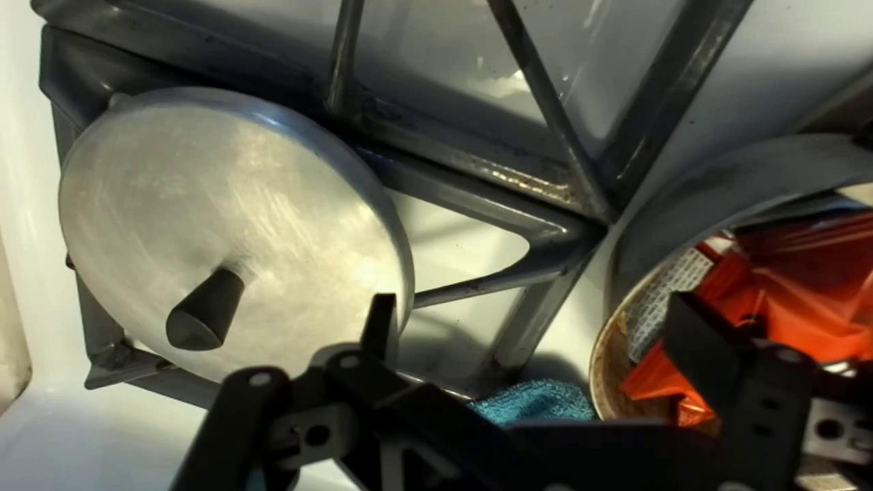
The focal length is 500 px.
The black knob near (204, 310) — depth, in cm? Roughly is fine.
19 cm
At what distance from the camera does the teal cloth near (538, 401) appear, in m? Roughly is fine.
0.26 m
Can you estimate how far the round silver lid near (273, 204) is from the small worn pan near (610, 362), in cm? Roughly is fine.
15 cm
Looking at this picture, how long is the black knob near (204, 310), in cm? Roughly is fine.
4 cm
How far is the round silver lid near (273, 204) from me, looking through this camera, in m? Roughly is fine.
0.19 m
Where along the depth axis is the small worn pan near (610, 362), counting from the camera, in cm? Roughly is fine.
20 cm
